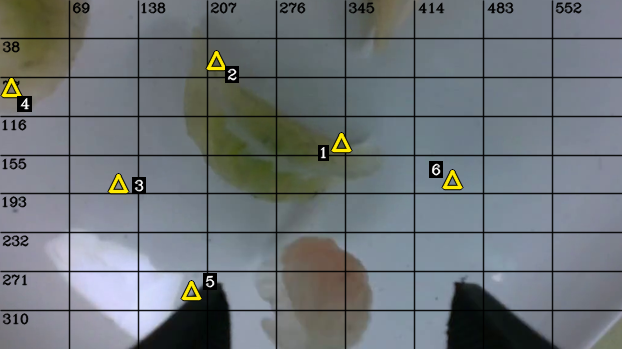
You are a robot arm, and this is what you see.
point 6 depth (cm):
16.8
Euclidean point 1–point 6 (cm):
3.8
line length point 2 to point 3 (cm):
4.3
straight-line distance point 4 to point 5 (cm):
7.1
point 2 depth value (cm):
14.9
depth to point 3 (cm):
15.1
